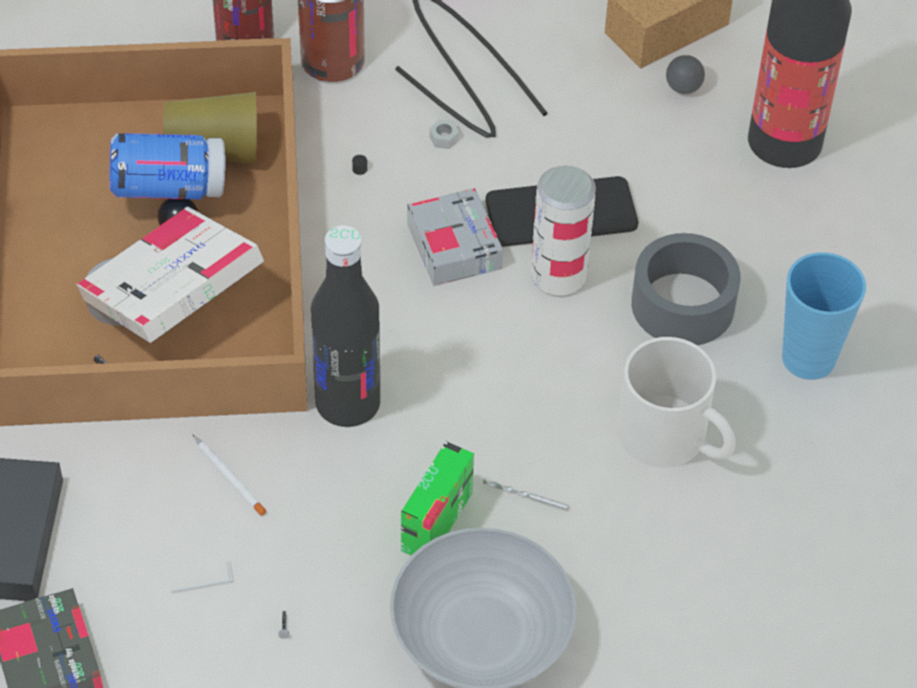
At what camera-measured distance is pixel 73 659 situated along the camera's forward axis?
6.318 ft

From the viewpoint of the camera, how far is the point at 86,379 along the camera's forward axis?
6.732 feet

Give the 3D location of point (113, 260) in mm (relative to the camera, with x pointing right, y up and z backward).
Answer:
(-321, 78, -2161)

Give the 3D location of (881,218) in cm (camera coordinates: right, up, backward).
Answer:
(41.3, 12.3, -226.9)

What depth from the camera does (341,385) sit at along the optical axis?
2.054 meters

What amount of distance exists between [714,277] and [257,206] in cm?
44.7

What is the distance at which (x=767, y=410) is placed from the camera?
212.7 cm

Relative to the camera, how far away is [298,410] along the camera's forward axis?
2.113 meters

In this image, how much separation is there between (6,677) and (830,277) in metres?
0.811

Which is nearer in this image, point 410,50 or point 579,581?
point 579,581

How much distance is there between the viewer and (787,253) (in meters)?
2.239

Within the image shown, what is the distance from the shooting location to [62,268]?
220.6cm

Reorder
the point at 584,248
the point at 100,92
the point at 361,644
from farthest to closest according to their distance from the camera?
the point at 100,92 → the point at 584,248 → the point at 361,644

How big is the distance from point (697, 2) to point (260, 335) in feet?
1.904

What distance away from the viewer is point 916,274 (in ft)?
7.306

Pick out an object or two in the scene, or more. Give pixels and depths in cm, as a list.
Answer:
- nut (444, 139): 230.1 cm
- box (169, 273): 211.3 cm

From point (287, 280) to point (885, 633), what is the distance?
0.648m
